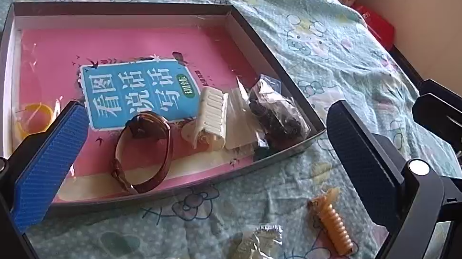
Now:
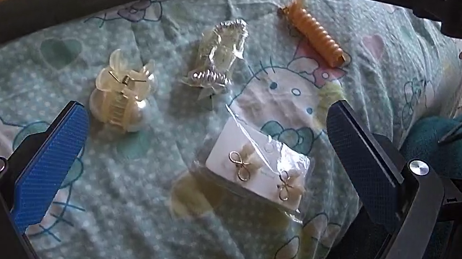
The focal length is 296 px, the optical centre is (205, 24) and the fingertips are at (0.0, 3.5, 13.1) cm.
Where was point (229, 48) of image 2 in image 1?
[265, 255]
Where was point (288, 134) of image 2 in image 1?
out of view
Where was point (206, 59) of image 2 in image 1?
out of view
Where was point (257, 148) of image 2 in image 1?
out of view
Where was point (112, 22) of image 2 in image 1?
[167, 219]
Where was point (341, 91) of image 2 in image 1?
out of view
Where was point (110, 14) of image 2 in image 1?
[166, 209]
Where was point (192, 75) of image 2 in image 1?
out of view
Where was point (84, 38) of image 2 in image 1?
[142, 235]
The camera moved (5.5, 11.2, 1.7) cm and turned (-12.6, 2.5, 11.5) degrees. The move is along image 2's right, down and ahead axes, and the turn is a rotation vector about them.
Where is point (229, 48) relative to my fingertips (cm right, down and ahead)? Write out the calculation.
Same point in image 1: (265, 255)
Lens distortion: too large to triangulate
Estimated depth ≈ 20.2 cm
Right of the camera = (x − centre x) × depth ÷ focal length = (229 − 205) × 20.2 ÷ 296 = 1.6 cm
Down from the camera = (y − centre y) × depth ÷ focal length = (48 − 24) × 20.2 ÷ 296 = 1.6 cm
Offset = (right, down, depth) − fingertips = (1.6, 1.6, 20.2) − (0.0, 3.5, 13.1) = (1.6, -1.9, 7.1) cm
Between the fingers? no
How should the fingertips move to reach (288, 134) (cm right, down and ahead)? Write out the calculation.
Same point in image 1: out of view, so can't triangulate
Estimated depth ≈ 18.5 cm
Right of the camera ≈ 5.7 cm
Down from the camera ≈ 7.5 cm
Offset = (right, down, depth) − fingertips = (5.7, 7.5, 18.5) − (0.0, 3.5, 13.1) = (5.7, 4.0, 5.4) cm
Between the fingers? no
